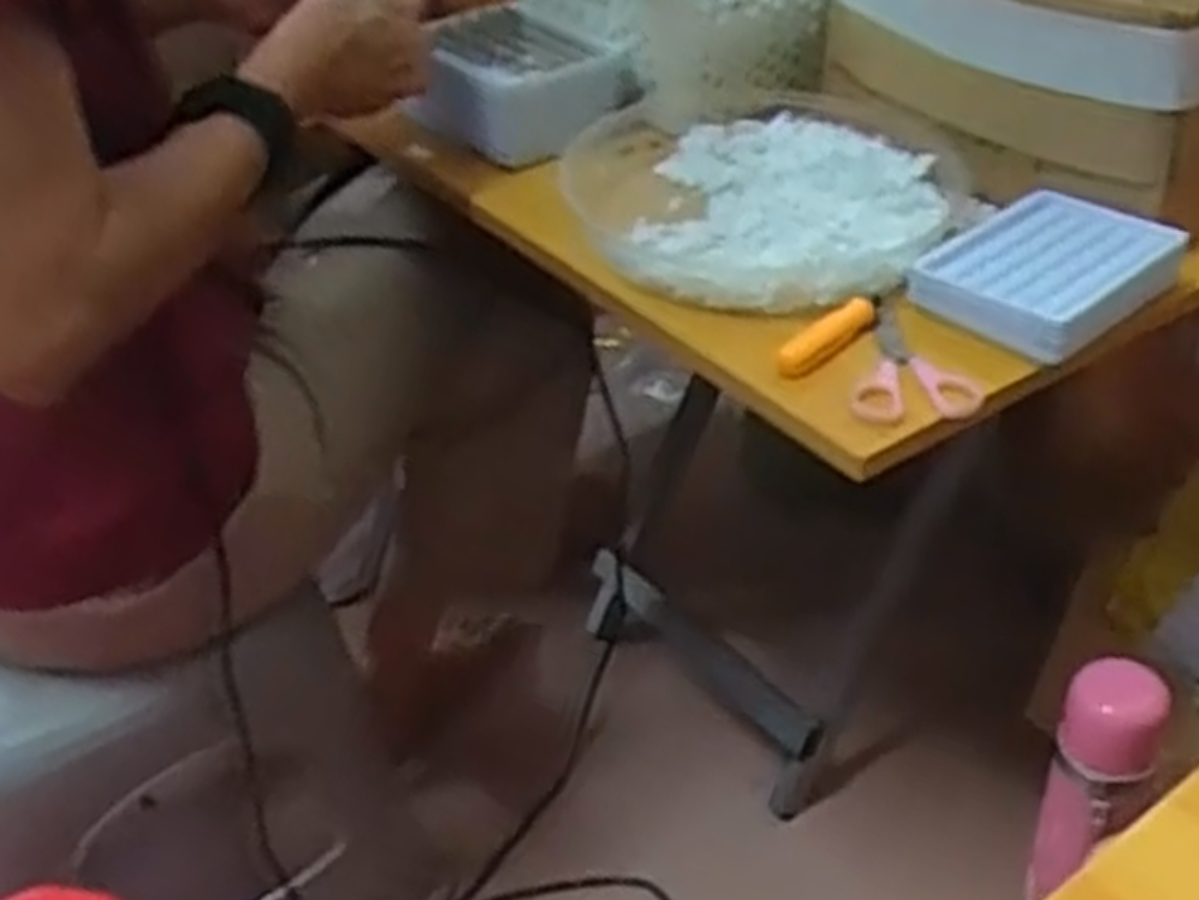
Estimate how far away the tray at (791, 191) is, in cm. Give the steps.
Edge pixels: (565, 196), (972, 196)
Physical span ≈ 24.3 cm
Span in the image = 972 − 565 = 407 px
Focal length ≈ 1420 px
Distance = focal length × physical span / span in the image = 1420 × 24.3 / 407 = 84.8 cm
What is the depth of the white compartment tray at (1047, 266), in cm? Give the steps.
Edge pixels: (908, 298), (1188, 236)
Physical span ≈ 15.7 cm
Span in the image = √((1188 − 908)² + (298 − 236)²) = 287 px
Distance = focal length × physical span / span in the image = 1420 × 15.7 / 287 = 77.7 cm
